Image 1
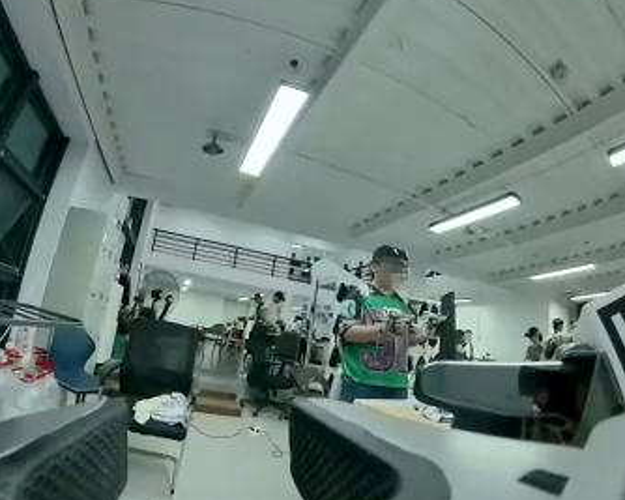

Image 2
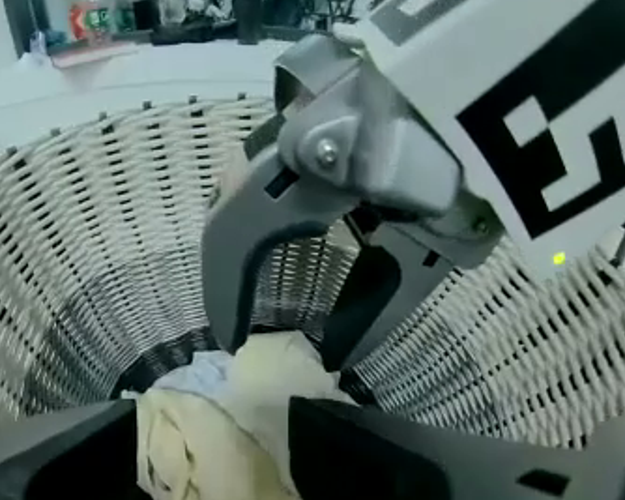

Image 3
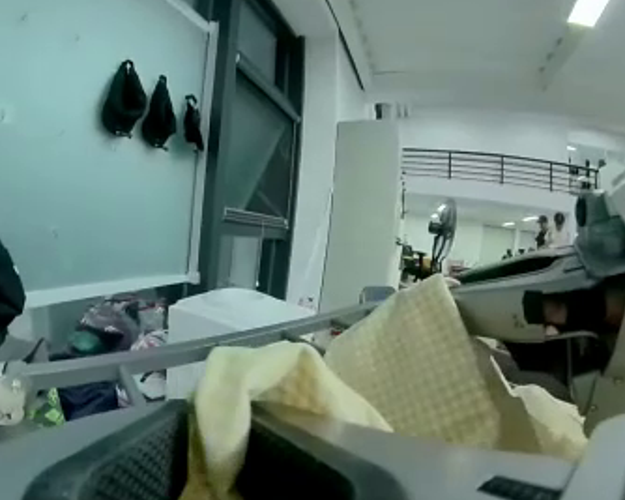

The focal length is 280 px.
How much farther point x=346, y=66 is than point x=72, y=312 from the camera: 1.44 m.
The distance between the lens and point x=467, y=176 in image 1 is 3.09 m.
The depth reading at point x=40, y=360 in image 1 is 1.20 m.
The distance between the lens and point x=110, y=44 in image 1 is 1.49 m.
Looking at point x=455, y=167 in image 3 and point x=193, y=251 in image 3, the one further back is point x=455, y=167 in image 3.
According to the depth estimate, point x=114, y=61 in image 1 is 1.64 m from the camera.
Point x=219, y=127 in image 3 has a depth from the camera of 1.13 m.
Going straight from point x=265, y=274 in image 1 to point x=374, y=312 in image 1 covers 2.87 m.
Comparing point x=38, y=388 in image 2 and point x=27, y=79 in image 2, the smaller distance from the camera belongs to point x=38, y=388 in image 2.
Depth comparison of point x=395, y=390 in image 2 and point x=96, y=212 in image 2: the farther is point x=395, y=390 in image 2.
